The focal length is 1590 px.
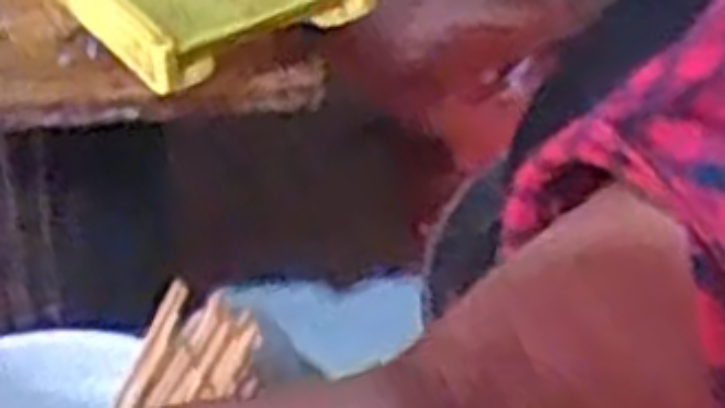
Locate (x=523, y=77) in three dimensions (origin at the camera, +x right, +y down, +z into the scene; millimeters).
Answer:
(100, -79, 998)

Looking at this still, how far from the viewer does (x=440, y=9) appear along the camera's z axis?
3.317 ft

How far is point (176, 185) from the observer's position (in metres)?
0.976

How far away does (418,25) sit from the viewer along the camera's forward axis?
3.308 feet

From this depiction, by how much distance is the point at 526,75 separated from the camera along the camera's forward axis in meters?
0.999

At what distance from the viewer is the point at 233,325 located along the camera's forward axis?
0.654m

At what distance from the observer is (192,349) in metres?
0.659

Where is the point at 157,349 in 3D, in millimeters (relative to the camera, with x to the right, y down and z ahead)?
(-86, 61, 666)

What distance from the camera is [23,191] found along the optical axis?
3.000 ft

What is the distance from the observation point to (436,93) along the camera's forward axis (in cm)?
103.1

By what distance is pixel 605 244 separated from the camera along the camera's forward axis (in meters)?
0.289
